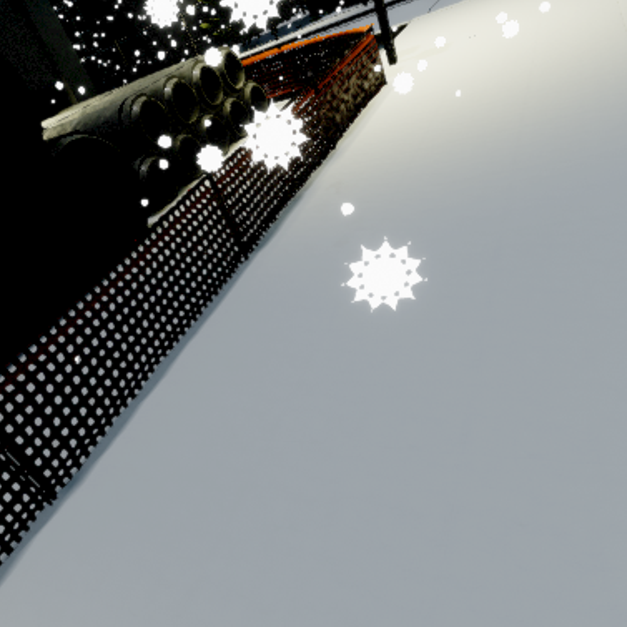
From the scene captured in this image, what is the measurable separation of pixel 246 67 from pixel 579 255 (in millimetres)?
11700

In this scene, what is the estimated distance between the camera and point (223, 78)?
38.3 feet

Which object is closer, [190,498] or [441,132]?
[190,498]

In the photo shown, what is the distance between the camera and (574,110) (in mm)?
6499

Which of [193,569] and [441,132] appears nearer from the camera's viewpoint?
[193,569]

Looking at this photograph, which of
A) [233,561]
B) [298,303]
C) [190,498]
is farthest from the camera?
[298,303]

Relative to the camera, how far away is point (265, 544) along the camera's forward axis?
292cm

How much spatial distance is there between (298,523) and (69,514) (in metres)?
1.76

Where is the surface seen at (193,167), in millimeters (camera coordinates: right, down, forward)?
(-2507, -3025, 10917)

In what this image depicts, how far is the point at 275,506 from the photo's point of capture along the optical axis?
10.2 ft

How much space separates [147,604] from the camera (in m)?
2.85

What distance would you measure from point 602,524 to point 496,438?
2.20 ft

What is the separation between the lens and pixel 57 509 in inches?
146

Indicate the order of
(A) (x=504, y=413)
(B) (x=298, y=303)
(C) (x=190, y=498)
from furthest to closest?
(B) (x=298, y=303), (C) (x=190, y=498), (A) (x=504, y=413)

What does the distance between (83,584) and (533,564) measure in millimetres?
2495

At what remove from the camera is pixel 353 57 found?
9.49 m

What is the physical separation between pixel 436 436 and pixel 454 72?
8.56 metres

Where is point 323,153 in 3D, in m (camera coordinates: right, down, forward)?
(0.13, -2.45, 8.24)

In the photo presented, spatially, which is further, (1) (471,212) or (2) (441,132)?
(2) (441,132)

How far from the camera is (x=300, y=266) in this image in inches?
219

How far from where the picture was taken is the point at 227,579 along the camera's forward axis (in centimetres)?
280

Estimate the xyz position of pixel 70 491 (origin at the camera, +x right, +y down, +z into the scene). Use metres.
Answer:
(-1.81, 1.32, 3.81)

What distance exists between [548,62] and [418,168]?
3510 mm
